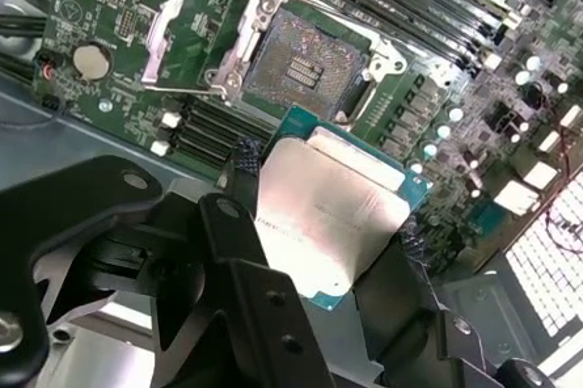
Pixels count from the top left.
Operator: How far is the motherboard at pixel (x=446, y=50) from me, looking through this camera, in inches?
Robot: 11.6 in
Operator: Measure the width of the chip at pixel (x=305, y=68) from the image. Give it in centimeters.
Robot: 5.6 cm
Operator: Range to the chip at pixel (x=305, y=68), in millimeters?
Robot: 302 mm
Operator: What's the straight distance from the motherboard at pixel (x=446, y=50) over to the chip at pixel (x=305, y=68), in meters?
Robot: 0.080 m
